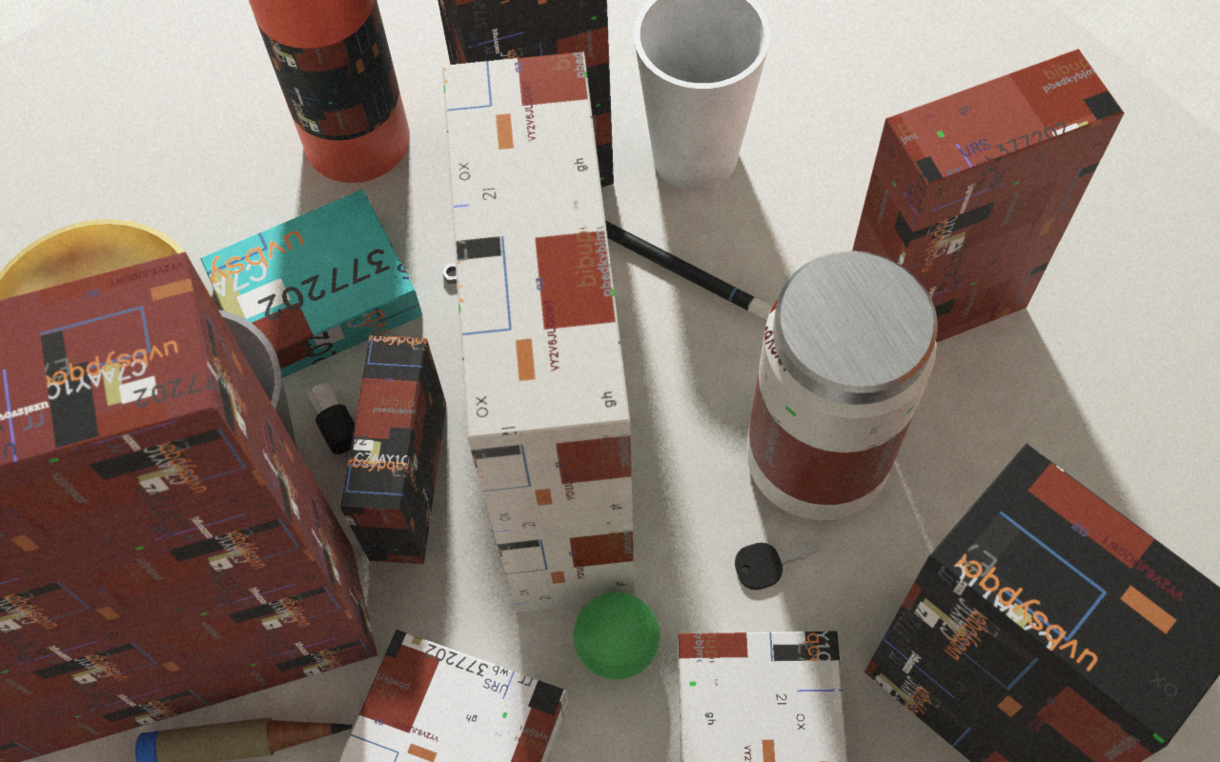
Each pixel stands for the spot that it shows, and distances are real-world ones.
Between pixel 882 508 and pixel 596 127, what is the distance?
0.24 m

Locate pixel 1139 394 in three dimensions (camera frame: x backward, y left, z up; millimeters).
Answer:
(-713, -269, -7)

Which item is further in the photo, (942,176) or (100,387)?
(942,176)

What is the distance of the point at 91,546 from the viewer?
1.538 ft

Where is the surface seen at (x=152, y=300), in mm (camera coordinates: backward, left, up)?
(-429, 140, 25)

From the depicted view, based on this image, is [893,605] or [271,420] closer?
[271,420]

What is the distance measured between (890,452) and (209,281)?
0.37m

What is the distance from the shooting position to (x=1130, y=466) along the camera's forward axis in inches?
27.42

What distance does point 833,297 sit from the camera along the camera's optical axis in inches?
22.67

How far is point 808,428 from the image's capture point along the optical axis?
1.948 ft

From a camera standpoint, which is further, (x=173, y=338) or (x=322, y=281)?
(x=322, y=281)

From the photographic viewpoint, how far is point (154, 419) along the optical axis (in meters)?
0.41

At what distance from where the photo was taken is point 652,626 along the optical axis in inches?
24.98

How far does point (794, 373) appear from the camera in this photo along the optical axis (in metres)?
0.57

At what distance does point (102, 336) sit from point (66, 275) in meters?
0.35

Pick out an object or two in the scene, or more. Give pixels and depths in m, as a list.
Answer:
- marker (229,740): 0.631 m

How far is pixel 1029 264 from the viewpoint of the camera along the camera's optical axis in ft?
2.25

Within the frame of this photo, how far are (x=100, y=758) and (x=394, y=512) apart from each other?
18.2 centimetres
